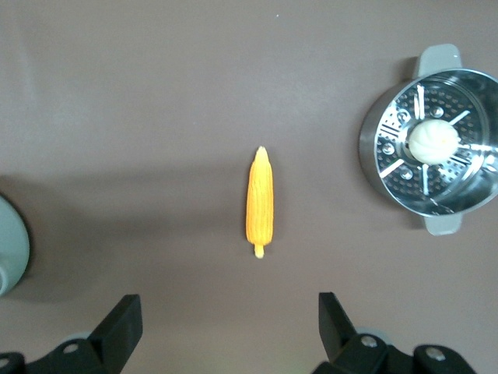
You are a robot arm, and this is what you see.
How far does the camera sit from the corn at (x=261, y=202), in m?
Roughly 0.539 m
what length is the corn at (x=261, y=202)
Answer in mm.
Roughly 211 mm
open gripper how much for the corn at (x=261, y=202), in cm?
Roughly 5.1 cm
